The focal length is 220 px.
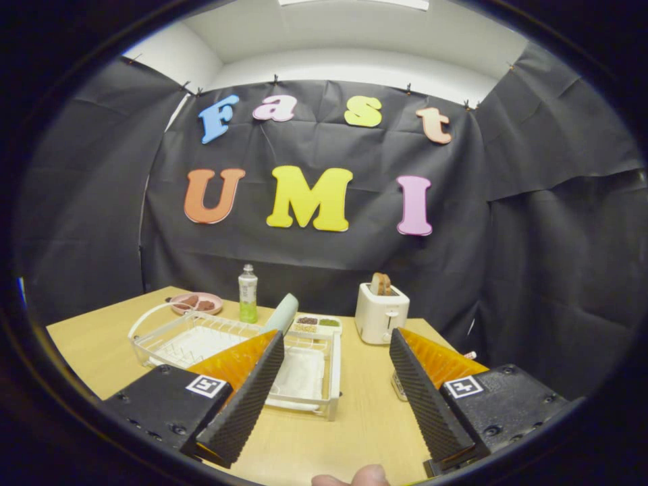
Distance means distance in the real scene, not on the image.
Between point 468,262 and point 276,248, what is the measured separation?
2.769 feet

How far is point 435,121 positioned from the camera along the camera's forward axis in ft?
2.610

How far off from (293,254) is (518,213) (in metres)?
0.959

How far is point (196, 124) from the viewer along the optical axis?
0.830 meters

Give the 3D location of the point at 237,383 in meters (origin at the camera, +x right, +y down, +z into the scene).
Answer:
(-0.043, 0.075, 0.075)

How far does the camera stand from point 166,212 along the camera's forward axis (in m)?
0.828

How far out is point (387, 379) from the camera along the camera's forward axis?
1.112 feet

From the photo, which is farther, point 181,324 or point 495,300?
point 495,300

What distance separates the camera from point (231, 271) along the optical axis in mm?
850

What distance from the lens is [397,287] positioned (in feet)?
2.795

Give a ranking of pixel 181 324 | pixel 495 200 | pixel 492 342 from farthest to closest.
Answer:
pixel 495 200 → pixel 492 342 → pixel 181 324

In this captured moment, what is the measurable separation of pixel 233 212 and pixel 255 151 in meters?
0.319

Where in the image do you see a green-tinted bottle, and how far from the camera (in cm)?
(248, 295), 62.6 cm

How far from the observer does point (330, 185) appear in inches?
33.41

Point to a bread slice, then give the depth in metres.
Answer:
(385,286), 0.596 metres

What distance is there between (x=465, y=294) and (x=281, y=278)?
32.84 inches

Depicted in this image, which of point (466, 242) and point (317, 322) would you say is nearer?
point (317, 322)

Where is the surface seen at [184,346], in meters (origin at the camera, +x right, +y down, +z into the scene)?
(-0.350, 0.284, 0.387)

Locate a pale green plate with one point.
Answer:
(283, 314)

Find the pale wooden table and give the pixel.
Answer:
[368,418]

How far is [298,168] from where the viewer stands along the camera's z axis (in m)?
0.845
